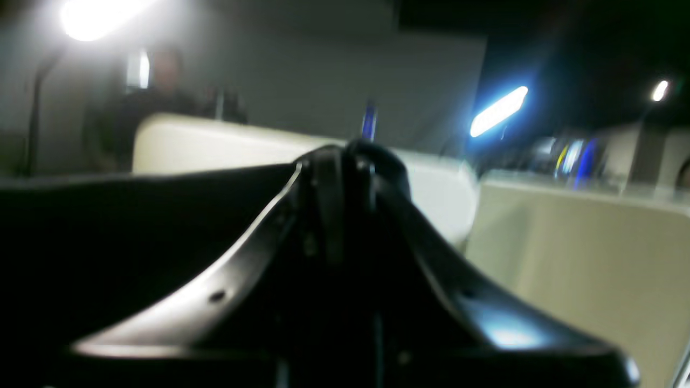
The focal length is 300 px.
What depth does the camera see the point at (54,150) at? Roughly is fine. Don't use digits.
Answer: two hundred seventeen centimetres
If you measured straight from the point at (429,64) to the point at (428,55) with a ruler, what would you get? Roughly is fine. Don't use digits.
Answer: six centimetres
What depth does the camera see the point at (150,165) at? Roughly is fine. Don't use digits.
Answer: fifty-five centimetres
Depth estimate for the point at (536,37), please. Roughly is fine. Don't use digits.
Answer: two hundred four centimetres
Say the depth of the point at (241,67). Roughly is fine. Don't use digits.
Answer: two hundred eight centimetres
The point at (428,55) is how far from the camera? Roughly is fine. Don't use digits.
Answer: two hundred six centimetres
